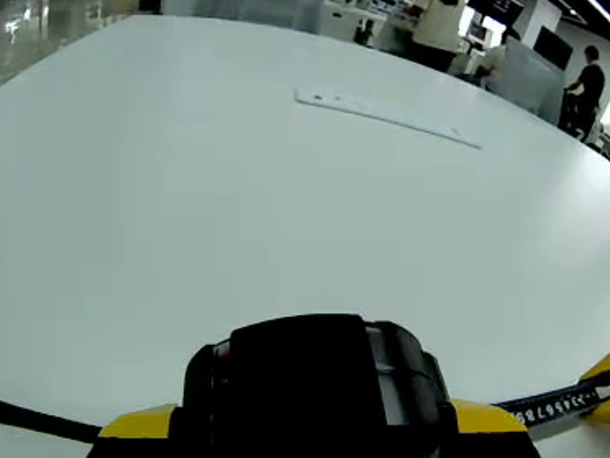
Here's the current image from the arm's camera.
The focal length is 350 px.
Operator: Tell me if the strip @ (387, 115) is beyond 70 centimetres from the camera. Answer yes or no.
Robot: no
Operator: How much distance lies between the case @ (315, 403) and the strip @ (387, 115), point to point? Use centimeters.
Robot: 43.9
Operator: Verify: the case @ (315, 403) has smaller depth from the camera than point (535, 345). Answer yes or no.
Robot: yes
